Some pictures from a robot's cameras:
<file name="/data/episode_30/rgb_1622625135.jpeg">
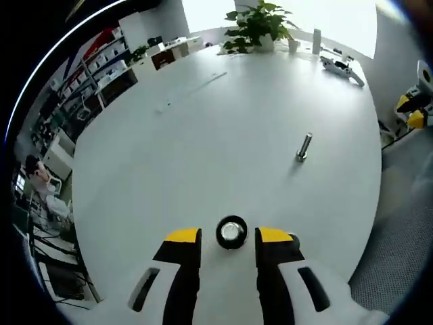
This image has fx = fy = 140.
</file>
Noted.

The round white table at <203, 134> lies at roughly 295 mm from the camera.
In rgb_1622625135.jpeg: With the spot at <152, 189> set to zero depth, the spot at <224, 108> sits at 94 mm.
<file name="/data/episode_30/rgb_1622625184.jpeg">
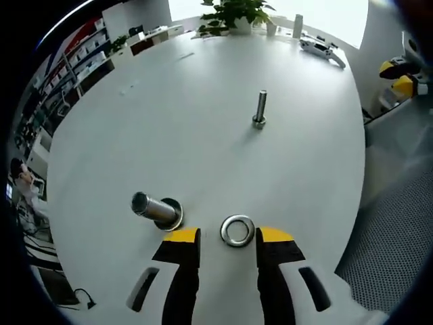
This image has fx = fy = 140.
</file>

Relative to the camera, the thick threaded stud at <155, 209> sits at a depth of 103 mm.
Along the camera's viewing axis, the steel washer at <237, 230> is 140 mm out.
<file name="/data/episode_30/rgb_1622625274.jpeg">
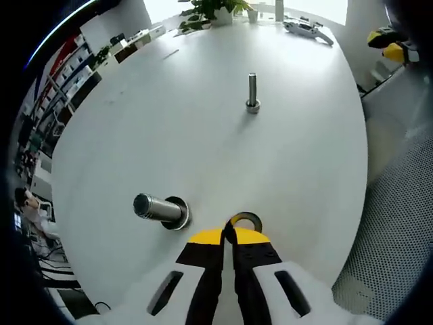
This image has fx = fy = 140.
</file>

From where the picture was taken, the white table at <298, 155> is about 158 mm away.
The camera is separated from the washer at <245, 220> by 137 mm.
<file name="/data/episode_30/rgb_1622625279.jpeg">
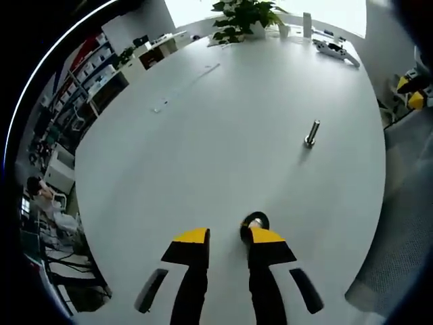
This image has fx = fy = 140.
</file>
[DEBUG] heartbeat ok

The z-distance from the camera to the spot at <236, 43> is 566 mm.
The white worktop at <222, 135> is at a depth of 270 mm.
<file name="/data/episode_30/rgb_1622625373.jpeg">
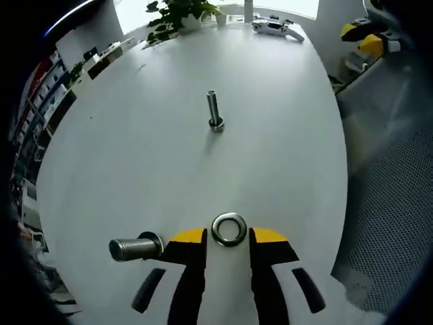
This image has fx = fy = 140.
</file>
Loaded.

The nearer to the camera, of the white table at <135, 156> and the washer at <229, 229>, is the washer.
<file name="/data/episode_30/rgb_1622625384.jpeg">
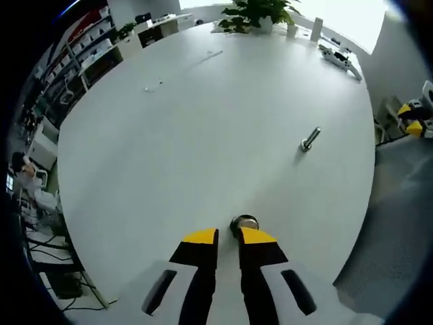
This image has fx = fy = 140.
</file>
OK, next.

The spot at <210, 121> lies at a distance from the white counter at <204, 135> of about 32 mm.
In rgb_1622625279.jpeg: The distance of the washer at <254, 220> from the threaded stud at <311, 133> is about 159 mm.
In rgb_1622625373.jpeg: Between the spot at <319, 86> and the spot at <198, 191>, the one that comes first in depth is the spot at <198, 191>.
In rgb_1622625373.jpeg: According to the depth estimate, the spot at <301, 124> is 188 mm from the camera.
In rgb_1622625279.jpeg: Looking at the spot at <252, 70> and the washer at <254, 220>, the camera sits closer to the washer at <254, 220>.
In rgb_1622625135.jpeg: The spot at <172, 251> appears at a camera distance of 70 mm.
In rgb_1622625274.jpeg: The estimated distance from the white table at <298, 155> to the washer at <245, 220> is 99 mm.
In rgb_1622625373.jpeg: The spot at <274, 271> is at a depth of 57 mm.
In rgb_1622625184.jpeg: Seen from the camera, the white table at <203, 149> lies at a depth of 189 mm.
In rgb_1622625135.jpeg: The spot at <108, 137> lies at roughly 385 mm from the camera.
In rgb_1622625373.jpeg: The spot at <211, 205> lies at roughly 150 mm from the camera.
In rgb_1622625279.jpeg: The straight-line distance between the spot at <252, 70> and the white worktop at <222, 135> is 274 mm.
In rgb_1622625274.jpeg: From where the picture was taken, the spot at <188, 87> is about 241 mm away.
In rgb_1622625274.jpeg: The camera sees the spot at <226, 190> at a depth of 154 mm.
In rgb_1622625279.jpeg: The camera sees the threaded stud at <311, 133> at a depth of 193 mm.
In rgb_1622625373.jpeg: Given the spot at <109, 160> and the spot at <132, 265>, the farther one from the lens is the spot at <109, 160>.
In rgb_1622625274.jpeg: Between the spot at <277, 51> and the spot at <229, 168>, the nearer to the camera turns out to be the spot at <229, 168>.
